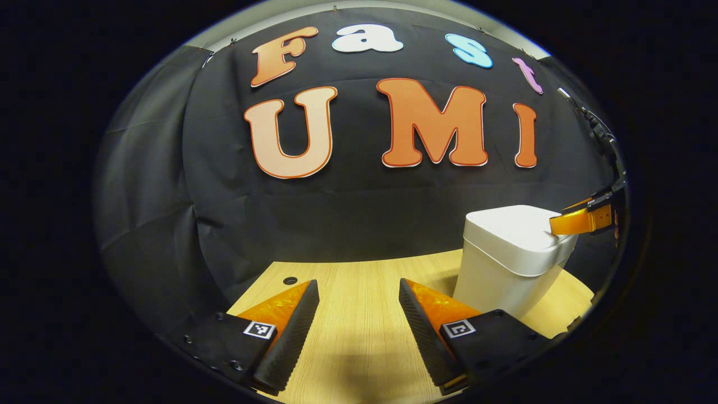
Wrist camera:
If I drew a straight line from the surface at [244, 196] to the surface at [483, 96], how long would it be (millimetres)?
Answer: 892 mm
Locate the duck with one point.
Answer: I can't spot any duck.
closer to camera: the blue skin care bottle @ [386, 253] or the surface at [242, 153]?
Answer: No blue skin care bottle in view, so I can't say.
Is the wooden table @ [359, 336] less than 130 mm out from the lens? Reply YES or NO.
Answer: NO
